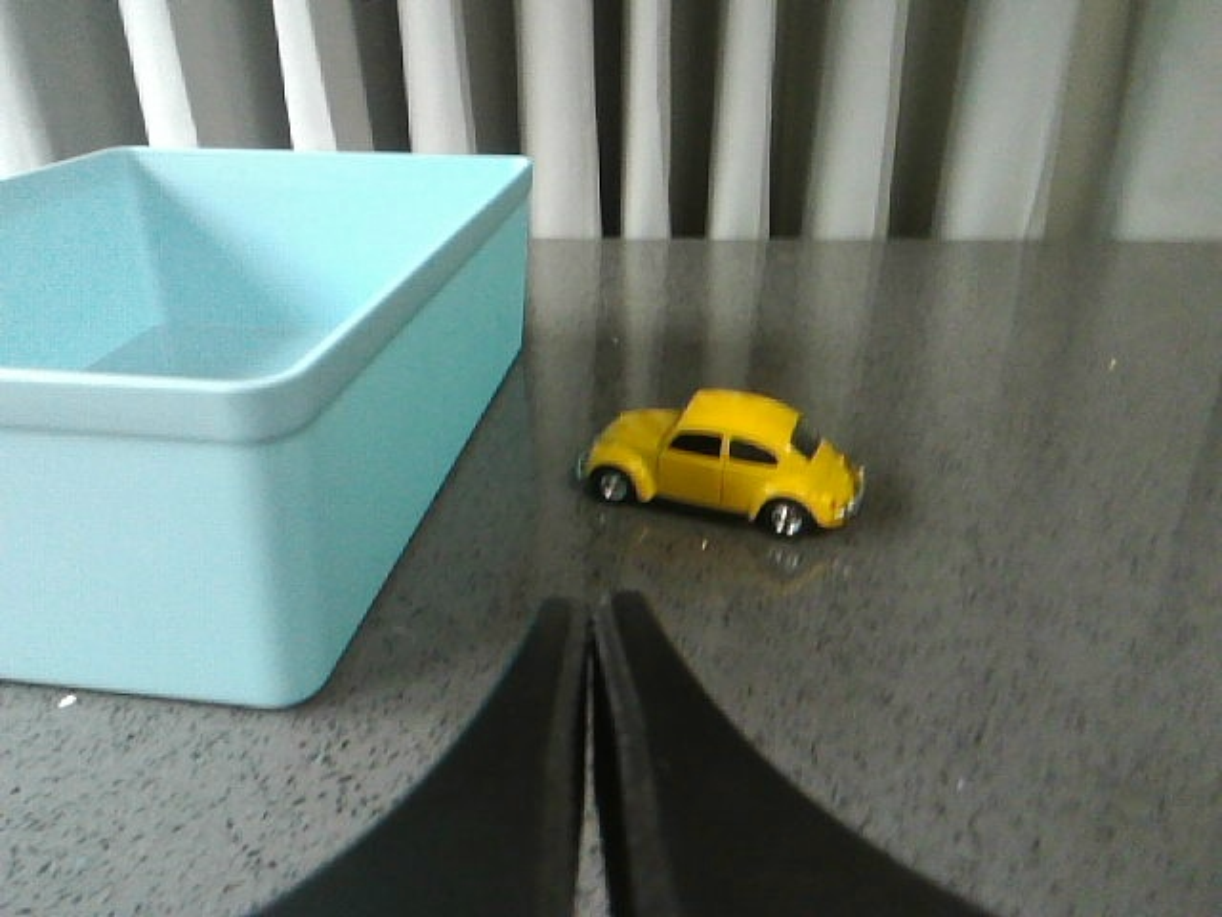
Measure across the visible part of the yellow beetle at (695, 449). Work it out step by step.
Physical size: about 10.5 cm
Edges: (601, 431), (863, 483)
Apparent size = sqrt((863 - 601)^2 + (483 - 431)^2) = 267 px
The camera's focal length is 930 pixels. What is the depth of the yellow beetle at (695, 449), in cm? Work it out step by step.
Depth = focal length * physical size / apparent size = 930 * 10.5 / 267 = 36.6 cm
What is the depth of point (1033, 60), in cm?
69.8
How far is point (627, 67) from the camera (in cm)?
72.5
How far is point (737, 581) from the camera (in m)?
0.33
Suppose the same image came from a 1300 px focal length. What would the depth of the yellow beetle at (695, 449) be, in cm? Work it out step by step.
Depth = focal length * physical size / apparent size = 1300 * 10.5 / 267 = 51.1 cm
